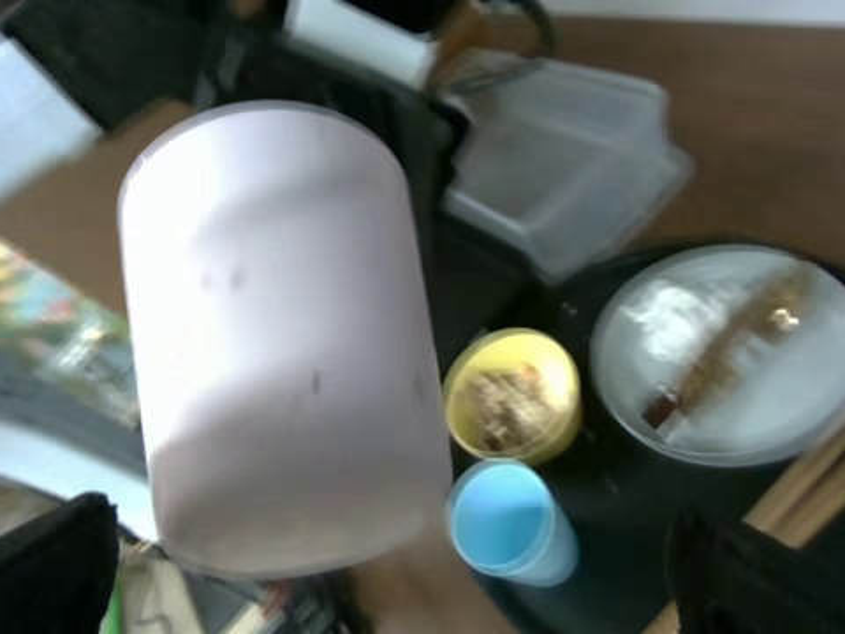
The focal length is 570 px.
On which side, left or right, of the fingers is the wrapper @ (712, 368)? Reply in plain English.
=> To bring the tool in line with the wrapper @ (712, 368), nudge it right.
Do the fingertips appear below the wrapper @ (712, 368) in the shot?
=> Yes.
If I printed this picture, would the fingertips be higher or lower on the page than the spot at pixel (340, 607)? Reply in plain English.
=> In the picture, the fingertips appear higher than the spot at pixel (340, 607).
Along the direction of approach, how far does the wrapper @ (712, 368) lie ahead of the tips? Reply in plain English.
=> For the fingertips to be even with the wrapper @ (712, 368), the arm must advance 11.9 inches.
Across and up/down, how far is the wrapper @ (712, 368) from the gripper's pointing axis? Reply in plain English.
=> To center the wrapper @ (712, 368) on the tool axis, the gripper moves 9.5 inches to the right and 5.6 inches down.
